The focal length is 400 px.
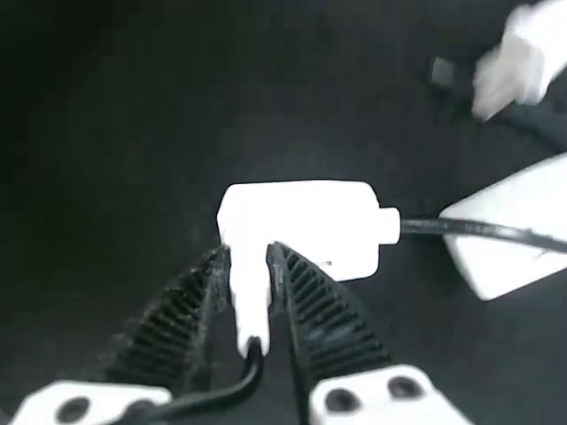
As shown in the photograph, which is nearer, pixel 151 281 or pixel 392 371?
pixel 392 371

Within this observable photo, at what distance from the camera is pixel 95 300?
147 mm

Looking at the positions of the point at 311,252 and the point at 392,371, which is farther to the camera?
the point at 311,252

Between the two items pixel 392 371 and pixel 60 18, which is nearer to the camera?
pixel 392 371

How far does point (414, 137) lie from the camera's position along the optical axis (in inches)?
4.70

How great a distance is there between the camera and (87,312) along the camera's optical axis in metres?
0.149

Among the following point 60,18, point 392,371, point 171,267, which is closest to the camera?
point 392,371

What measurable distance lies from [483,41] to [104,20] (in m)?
0.102

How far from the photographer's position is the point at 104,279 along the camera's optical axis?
0.469 ft

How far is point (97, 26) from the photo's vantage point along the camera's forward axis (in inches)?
4.27

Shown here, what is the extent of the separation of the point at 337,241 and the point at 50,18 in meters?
0.104

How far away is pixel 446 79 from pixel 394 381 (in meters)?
0.081

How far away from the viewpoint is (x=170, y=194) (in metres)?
0.129

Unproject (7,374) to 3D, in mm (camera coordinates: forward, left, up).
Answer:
(162, 116, -66)

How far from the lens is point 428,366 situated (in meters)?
0.159

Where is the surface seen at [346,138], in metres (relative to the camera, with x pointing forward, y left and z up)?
(0.120, -0.016, 0.022)

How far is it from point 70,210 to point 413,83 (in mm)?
114

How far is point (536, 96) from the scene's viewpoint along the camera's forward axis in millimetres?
115

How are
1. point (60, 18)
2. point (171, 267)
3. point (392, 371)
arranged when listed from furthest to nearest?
point (171, 267)
point (60, 18)
point (392, 371)

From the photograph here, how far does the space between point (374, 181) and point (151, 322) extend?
0.249 feet

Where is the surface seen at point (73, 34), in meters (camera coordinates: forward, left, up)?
(0.109, 0.060, 0.049)

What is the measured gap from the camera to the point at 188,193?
129mm
